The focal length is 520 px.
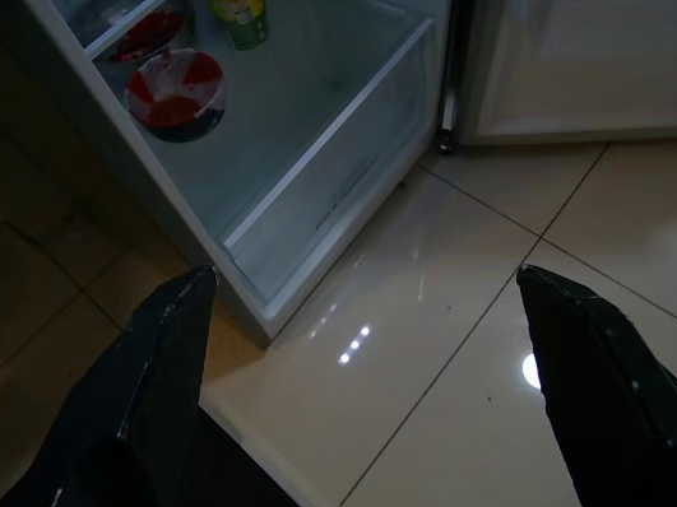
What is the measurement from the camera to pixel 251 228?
2.102 ft

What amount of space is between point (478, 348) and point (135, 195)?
60.3cm

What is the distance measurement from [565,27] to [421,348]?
0.527 m

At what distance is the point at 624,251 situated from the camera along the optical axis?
88.7 centimetres

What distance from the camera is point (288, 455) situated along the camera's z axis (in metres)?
0.817

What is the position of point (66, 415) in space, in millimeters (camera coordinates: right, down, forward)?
(-35, 21, 68)

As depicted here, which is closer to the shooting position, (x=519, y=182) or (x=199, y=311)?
(x=199, y=311)

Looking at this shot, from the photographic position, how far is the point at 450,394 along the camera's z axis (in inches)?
32.38

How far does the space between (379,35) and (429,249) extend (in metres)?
0.374

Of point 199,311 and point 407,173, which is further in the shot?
point 407,173

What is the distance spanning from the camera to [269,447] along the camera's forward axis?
825 millimetres

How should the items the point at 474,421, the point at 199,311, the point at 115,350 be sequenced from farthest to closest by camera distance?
the point at 474,421, the point at 199,311, the point at 115,350

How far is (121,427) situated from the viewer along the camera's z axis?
6.6 cm

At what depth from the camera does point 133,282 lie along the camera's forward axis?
985mm

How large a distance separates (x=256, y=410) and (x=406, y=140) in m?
0.528

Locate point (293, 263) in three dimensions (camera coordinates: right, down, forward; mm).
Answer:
(-72, 15, 845)

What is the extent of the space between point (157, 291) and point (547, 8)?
74.2 cm

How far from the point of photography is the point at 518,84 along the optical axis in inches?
31.77

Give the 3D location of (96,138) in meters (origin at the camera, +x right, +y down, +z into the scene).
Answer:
(-0.180, -0.086, 0.382)

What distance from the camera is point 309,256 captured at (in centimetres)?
86.1

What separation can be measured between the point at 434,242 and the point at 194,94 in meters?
0.482

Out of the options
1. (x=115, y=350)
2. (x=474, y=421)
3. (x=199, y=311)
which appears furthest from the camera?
(x=474, y=421)

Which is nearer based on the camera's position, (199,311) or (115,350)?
(115,350)
